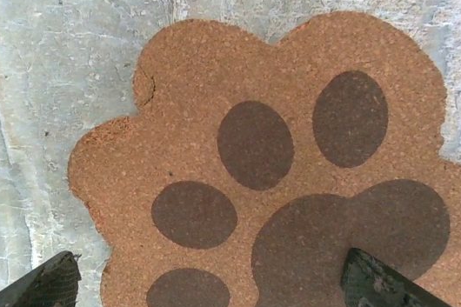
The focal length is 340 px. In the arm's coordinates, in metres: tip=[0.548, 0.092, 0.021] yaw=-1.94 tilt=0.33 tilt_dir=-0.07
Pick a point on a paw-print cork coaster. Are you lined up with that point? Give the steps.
Paw-print cork coaster: at (270, 188)
Spot straight below the gripper: (212, 261)
Error right in the picture ≈ 0.016 m
Error up in the picture ≈ 0.021 m
Picture right, in the arm's axes = (cos(yaw), sin(yaw)) = (cos(-1.94), sin(-1.94)) = (-0.361, -0.933)
Picture up, in the arm's axes = (-sin(yaw), cos(yaw)) = (0.933, -0.361)
Move = error right × picture right + error up × picture up = 0.016 × (-0.361, -0.933) + 0.021 × (0.933, -0.361) = (0.014, -0.023) m
Goal = tip + move = (0.548, 0.092) + (0.014, -0.023) = (0.562, 0.069) m
Distance to move = √(0.014² + (-0.023)²) = 0.027 m
Lined up (within 0.02 m)? 0.027 ≥ 0.02, so no
